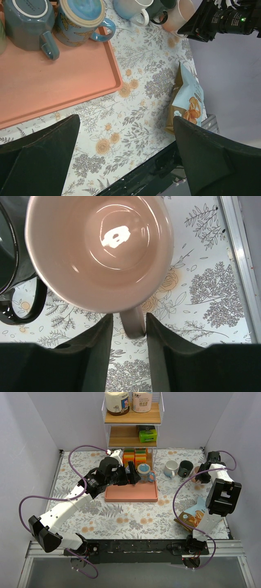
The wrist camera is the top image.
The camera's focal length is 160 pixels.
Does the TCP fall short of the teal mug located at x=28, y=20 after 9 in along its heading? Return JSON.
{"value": false}
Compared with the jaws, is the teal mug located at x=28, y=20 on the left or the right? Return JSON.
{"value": "left"}
